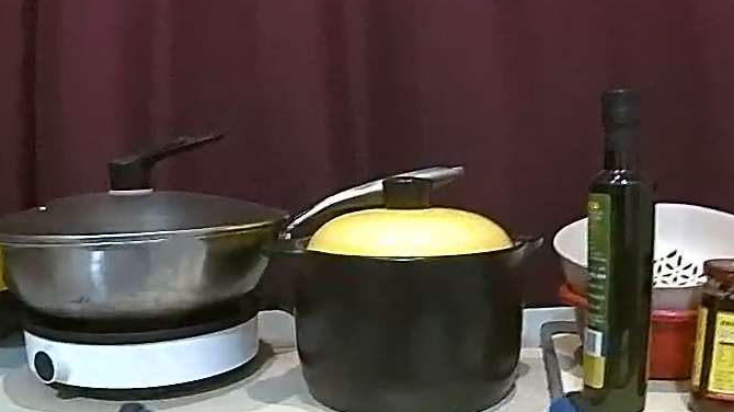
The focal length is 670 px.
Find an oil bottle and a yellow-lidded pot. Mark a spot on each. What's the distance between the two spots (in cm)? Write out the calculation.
Oil bottle: at (620, 260), depth ~ 50.5 cm
Yellow-lidded pot: at (410, 315), depth ~ 55.1 cm
Offset in the image plane ~ 17.2 cm
Depth offset = 55.1 - 50.5 = 4.6 cm
Distance = sqrt(offset in the image plane**2 + depth offset**2) = sqrt(17.2**2 + 4.6**2) = 17.8 cm
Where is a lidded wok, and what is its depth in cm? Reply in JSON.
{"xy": [136, 260], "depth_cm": 56.2}
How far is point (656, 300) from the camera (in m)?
0.553
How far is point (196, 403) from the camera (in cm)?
60.8
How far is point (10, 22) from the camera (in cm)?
102.4
